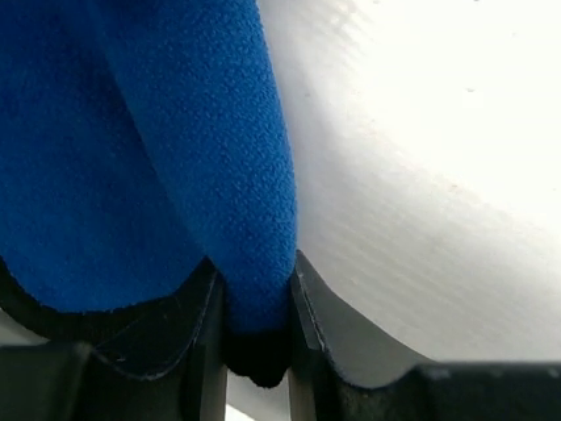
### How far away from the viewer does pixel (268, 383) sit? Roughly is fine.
~13 centimetres.

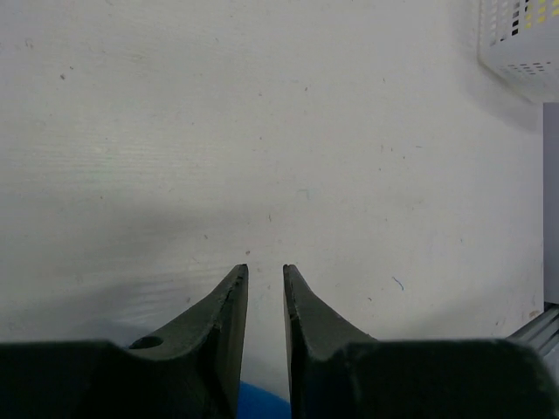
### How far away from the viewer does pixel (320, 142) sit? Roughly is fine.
~27 centimetres.

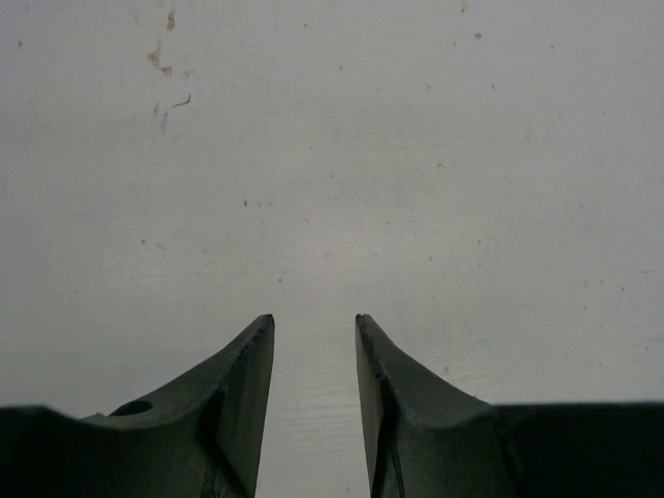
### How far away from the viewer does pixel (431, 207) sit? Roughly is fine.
~33 centimetres.

